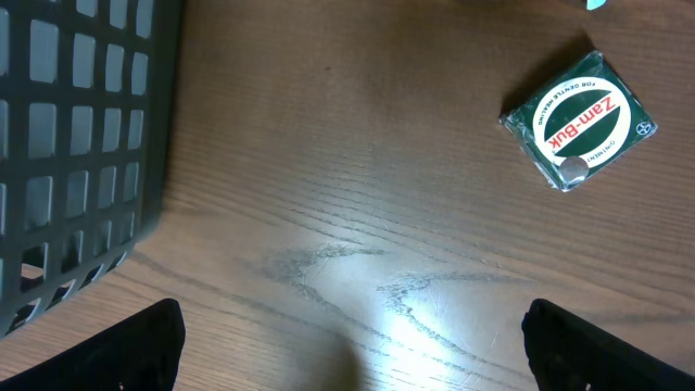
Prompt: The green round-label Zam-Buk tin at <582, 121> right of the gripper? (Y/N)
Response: Y

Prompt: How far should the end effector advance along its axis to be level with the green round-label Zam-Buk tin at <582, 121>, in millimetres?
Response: around 143 mm

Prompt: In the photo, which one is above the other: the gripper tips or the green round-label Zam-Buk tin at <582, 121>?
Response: the green round-label Zam-Buk tin at <582, 121>

